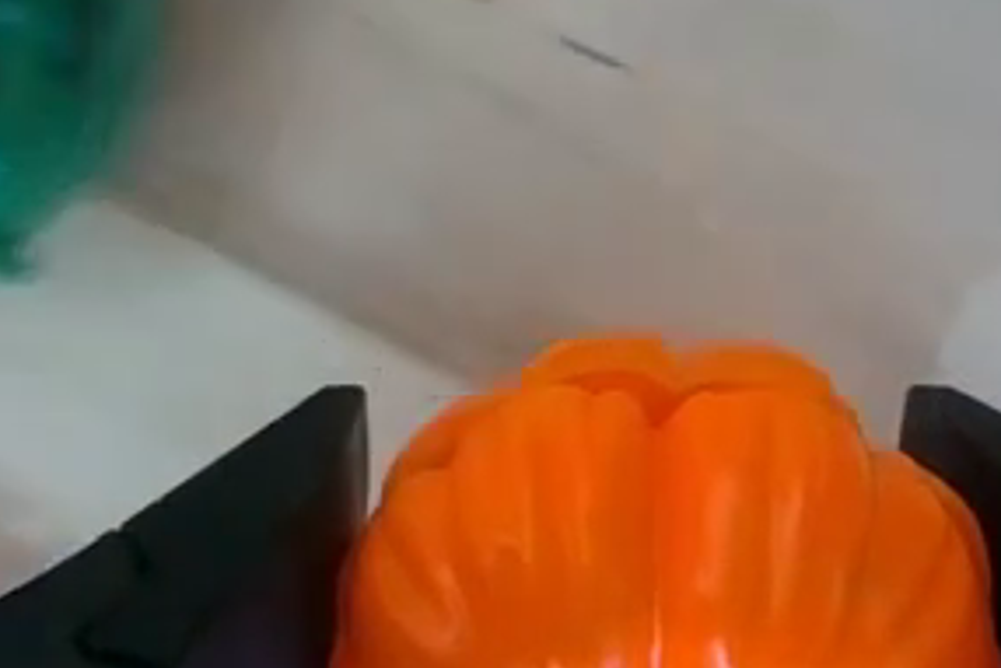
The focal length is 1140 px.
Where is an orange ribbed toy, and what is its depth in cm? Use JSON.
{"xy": [656, 592], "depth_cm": 7.7}
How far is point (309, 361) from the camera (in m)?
0.137
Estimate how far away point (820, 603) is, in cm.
7.5
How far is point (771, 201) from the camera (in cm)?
13.6
